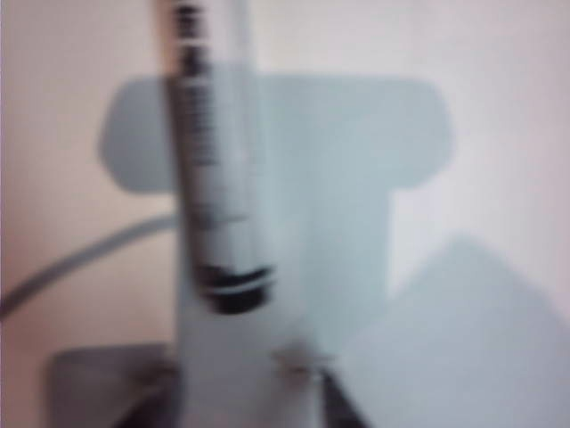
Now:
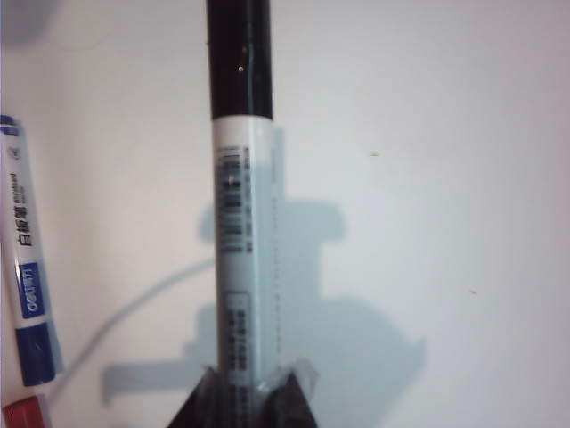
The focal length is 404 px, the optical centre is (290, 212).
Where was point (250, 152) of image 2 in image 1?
moved
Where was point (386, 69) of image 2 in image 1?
out of view
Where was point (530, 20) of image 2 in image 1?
out of view
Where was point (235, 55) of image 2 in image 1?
moved
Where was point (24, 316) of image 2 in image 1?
out of view
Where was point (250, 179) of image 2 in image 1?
moved
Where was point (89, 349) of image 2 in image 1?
out of view
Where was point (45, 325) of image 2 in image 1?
out of view
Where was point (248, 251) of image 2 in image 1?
moved
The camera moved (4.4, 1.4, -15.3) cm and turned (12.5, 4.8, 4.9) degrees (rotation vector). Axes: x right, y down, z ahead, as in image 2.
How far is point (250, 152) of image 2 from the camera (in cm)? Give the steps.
Same point in image 1: it moved, so can't triangulate
Depth by eye ≈ 10.2 cm
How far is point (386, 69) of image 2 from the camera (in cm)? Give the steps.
Same point in image 1: out of view, so can't triangulate
Depth by eye ≈ 27.6 cm
